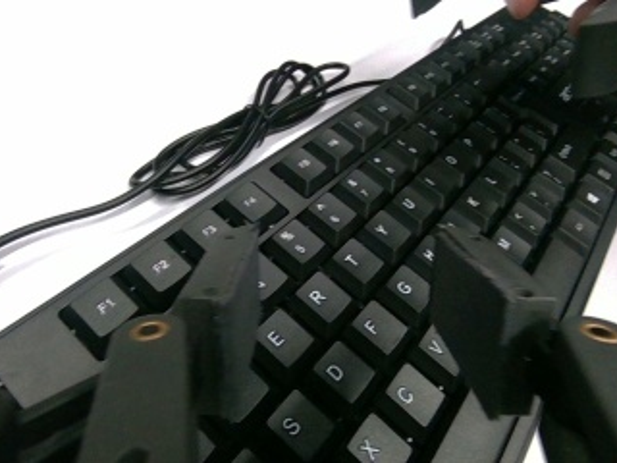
**Please tell me the depth of the surface at (213, 402) as seen from the camera.
A) 40 mm
B) 242 mm
C) 132 mm
D) 72 mm**
D

**I want to know how far the surface at (430, 344) is from the surface at (213, 402).
A) 46 mm
B) 26 mm
C) 137 mm
D) 79 mm**
D

**camera to the surface at (430, 344) distance pls
A) 34 mm
B) 255 mm
C) 130 mm
D) 66 mm**
C

